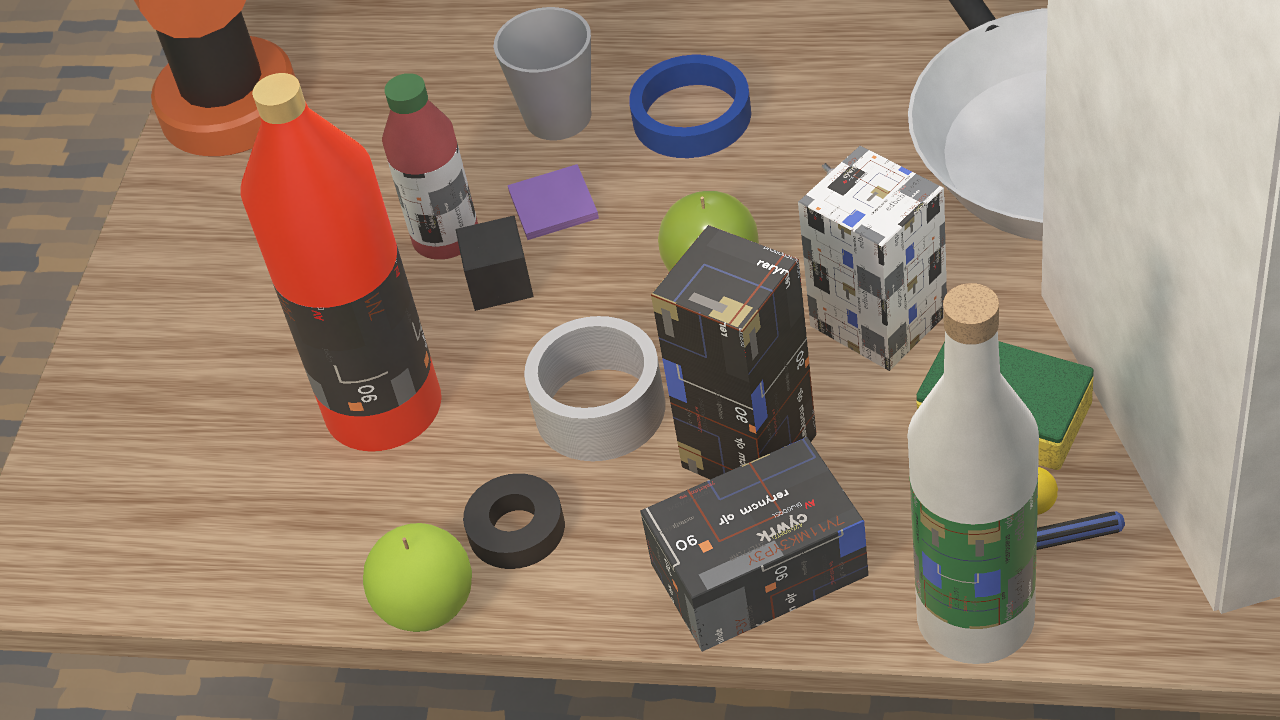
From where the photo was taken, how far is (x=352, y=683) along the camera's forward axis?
250.8 centimetres

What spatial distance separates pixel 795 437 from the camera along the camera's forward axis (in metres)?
1.48

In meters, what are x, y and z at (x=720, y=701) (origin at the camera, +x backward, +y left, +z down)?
(-2.429, -0.091, 0.386)

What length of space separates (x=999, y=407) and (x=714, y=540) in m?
0.25

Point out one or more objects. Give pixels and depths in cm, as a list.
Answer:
- tile (552, 202): 168.6 cm

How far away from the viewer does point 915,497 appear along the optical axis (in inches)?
50.40

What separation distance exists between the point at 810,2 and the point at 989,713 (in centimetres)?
92.4

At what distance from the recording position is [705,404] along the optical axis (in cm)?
142.7

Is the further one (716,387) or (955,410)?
(716,387)

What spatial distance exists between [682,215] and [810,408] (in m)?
0.19

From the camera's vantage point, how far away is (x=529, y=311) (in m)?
1.62

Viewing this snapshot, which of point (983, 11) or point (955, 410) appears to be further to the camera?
point (983, 11)

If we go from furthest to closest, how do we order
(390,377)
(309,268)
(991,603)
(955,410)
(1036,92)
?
(1036,92), (390,377), (309,268), (991,603), (955,410)

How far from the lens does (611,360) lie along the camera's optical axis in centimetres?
156.5

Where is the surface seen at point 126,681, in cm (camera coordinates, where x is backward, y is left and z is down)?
(-255.1, 61.0, 38.2)

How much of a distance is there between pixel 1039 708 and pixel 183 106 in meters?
1.18

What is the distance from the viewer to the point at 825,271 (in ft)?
4.96

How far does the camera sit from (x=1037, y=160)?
1653 mm
